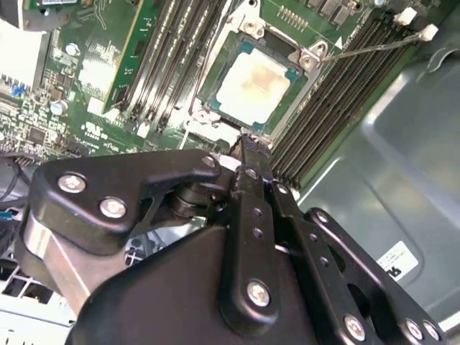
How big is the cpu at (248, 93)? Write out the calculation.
Real size ≈ 4.8 cm
Opposite edges: (234, 118), (271, 58)
Size in the image = √((271 - 234)² + (118 - 58)²) = 70 px
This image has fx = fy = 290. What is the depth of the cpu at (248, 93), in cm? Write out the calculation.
Depth = focal length · real size / size in the image = 290 · 4.8 / 70 = 19.9 cm
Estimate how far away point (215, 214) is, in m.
0.11
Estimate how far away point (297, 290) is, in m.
0.08
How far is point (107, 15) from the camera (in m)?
0.18
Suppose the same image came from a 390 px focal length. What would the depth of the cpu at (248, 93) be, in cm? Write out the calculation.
Depth = focal length · real size / size in the image = 390 · 4.8 / 70 = 26.7 cm
